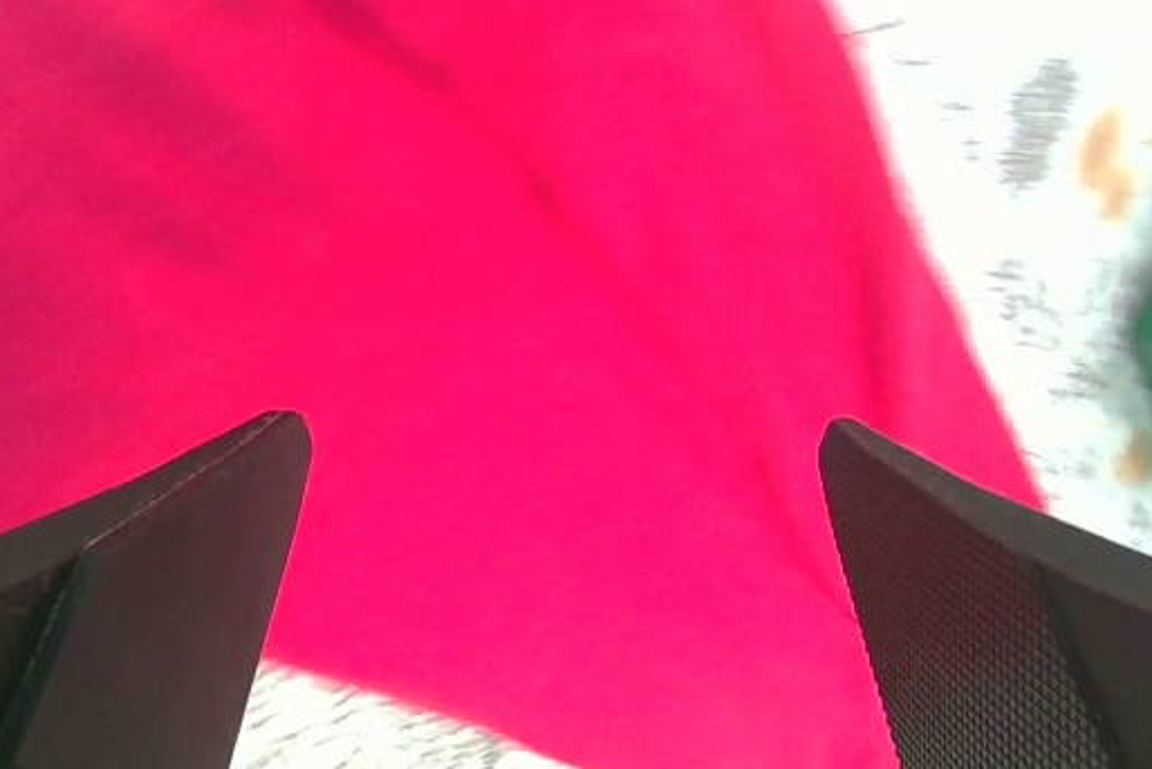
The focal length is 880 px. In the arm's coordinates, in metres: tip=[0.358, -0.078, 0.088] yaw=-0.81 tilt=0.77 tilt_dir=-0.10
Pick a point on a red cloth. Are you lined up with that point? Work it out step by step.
Red cloth: at (415, 113)
Going straight down, the gripper lands at: (374, 306)
Offset right in the picture ≈ 0.013 m
Offset up in the picture ≈ 0.043 m
Picture right, in the arm's axes = (cos(yaw), sin(yaw)) = (cos(-0.81), sin(-0.81)) = (0.689, -0.724)
Picture up, in the arm's axes = (-sin(yaw), cos(yaw)) = (0.724, 0.689)
Move = offset right × picture right + offset up × picture up = 0.013 × (0.689, -0.724) + 0.043 × (0.724, 0.689) = (0.040, 0.020) m
Target = tip + move = (0.358, -0.078) + (0.040, 0.020) = (0.398, -0.058) m
Distance to move = √(0.040² + 0.020²) = 0.045 m
Lined up (within 0.02 m)? 0.045 ≥ 0.02, so no
